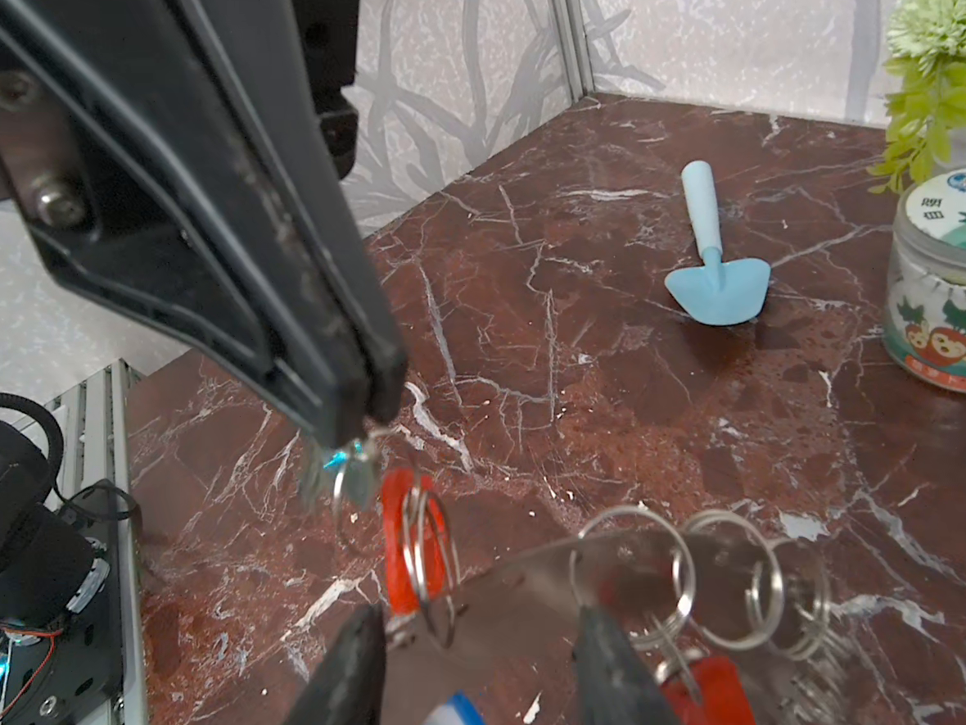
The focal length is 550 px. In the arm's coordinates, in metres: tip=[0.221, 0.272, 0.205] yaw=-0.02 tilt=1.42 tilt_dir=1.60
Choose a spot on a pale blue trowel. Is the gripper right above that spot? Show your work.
Pale blue trowel: at (719, 293)
Spot straight below the gripper: (466, 629)
Offset right in the picture ≈ 0.139 m
Offset up in the picture ≈ 0.298 m
Picture right, in the arm's axes = (cos(yaw), sin(yaw)) = (cos(-0.02), sin(-0.02)) = (1.000, -0.020)
Picture up, in the arm's axes = (-sin(yaw), cos(yaw)) = (0.020, 1.000)
Move = offset right × picture right + offset up × picture up = 0.139 × (1.000, -0.020) + 0.298 × (0.020, 1.000) = (0.145, 0.295) m
New position = tip + move = (0.221, 0.272) + (0.145, 0.295) = (0.366, 0.567) m
Distance to move = √(0.145² + 0.295²) = 0.329 m
Lined up (within 0.02 m)? 0.329 ≥ 0.02, so no
